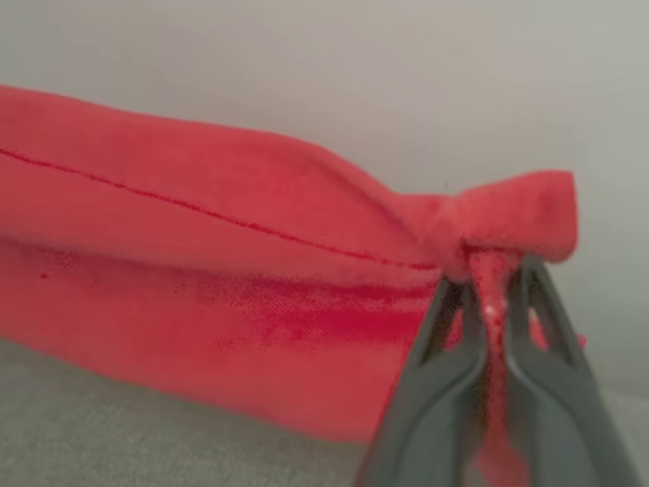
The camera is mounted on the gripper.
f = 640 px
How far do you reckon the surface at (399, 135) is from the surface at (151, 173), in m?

The surface at (399, 135) and the surface at (151, 173) are 0.181 m apart.

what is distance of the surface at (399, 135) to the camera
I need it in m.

The range from the camera to the surface at (399, 135) is 0.342 m.

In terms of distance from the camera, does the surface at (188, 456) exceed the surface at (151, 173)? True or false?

True

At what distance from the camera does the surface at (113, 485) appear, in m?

The scene depth at the surface at (113, 485) is 0.219 m.

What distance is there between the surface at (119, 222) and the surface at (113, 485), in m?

The estimated distance from the surface at (113, 485) to the surface at (119, 222) is 0.088 m.

